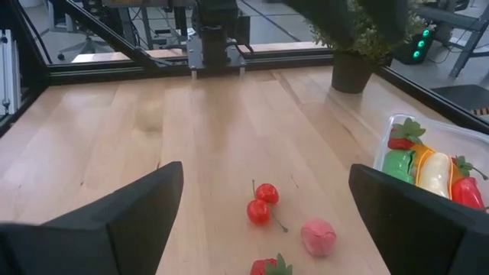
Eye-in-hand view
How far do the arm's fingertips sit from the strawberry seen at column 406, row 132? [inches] 10.9 in
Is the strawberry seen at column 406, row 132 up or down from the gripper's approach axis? down
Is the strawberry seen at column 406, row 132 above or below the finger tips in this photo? above
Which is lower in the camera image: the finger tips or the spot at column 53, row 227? the spot at column 53, row 227
